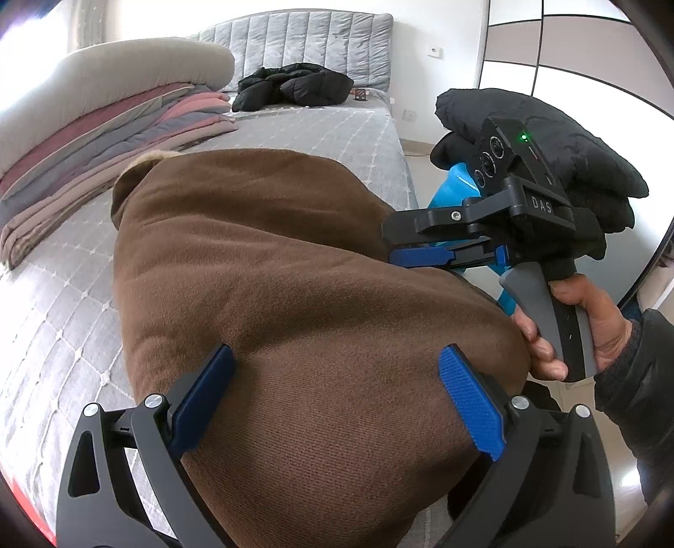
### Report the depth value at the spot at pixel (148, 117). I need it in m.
0.47 m.

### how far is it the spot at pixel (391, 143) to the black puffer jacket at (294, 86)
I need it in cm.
68 cm.

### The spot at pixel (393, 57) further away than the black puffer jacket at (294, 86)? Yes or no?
Yes.

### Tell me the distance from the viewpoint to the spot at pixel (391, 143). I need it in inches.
23 in.

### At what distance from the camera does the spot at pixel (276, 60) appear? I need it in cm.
123 cm.

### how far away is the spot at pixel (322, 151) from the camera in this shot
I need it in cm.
53 cm.

